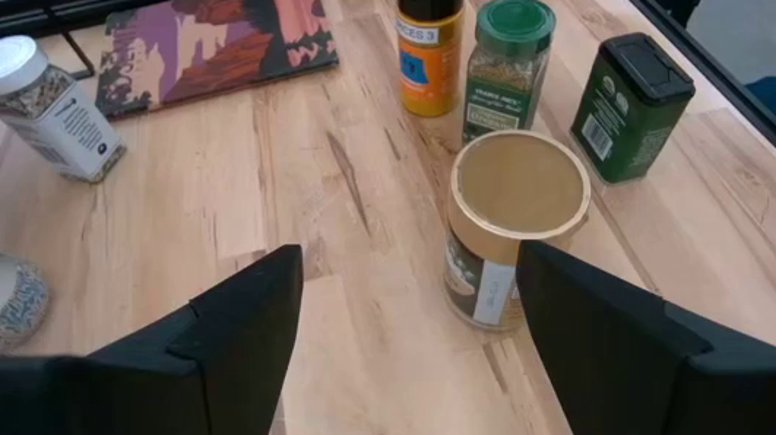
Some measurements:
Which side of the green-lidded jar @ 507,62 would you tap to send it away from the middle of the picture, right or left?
Left
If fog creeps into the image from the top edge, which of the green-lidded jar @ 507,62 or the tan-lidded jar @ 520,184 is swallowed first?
The green-lidded jar
